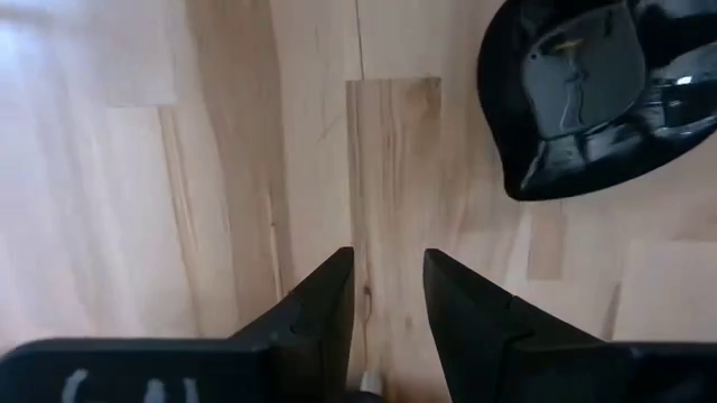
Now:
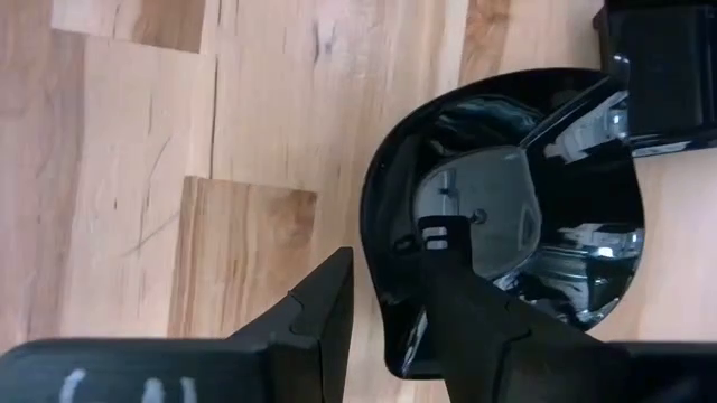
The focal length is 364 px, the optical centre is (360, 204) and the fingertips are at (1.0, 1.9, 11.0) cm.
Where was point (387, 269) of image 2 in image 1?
[504, 126]
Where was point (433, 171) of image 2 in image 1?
[540, 38]
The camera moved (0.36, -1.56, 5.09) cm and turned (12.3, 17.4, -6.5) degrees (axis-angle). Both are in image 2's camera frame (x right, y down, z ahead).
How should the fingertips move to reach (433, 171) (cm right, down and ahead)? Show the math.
In image 1: (540, 38)
Lens distortion: small, but the parallax is too slight for a reliable depth
Depth ≈ 10.6 cm
Right of the camera = (x - centre x) · depth / focal length = (433 - 360) · 10.6 / 364 = 2.1 cm
Down from the camera = (y - centre y) · depth / focal length = (171 - 204) · 10.6 / 364 = -1.0 cm
From the fingertips = (right, down, depth) - fingertips = (2.1, -1.0, 10.6) - (1.0, 1.9, 11.0) = (1.1, -2.9, -0.4) cm
Would the fingertips close on that exact spot? no
